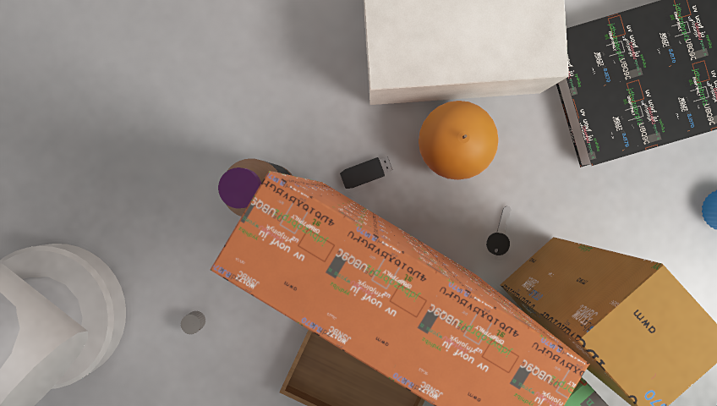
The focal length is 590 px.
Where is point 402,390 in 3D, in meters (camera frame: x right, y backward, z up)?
(0.043, -0.576, -0.183)

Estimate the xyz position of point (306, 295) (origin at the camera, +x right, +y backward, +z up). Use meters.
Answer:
(-0.024, -0.277, -0.043)

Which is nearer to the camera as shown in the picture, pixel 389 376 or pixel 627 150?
pixel 389 376

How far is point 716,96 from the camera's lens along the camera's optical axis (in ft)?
1.763

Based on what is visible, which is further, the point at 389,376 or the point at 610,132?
the point at 610,132

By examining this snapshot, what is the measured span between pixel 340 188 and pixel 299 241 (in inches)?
11.92

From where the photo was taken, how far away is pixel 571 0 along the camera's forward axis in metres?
0.569

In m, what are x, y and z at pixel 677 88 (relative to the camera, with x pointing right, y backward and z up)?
(0.291, -0.538, 0.105)

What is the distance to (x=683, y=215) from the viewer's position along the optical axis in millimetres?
570

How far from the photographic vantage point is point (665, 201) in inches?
22.46

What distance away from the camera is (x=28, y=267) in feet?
1.805

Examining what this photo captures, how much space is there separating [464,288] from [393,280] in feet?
0.110

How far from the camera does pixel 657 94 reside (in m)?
0.539

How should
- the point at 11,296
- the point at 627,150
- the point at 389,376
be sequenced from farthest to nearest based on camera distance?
1. the point at 627,150
2. the point at 11,296
3. the point at 389,376

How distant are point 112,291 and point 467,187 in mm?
354

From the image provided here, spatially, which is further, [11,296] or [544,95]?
[544,95]

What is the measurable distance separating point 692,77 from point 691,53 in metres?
0.022

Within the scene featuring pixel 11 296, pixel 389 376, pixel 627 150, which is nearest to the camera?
pixel 389 376

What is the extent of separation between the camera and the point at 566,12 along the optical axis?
57.0cm

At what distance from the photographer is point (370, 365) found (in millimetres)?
277

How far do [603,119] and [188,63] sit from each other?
0.398 meters

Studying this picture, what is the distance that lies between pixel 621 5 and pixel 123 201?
52.0 centimetres

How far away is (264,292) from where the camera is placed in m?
0.277
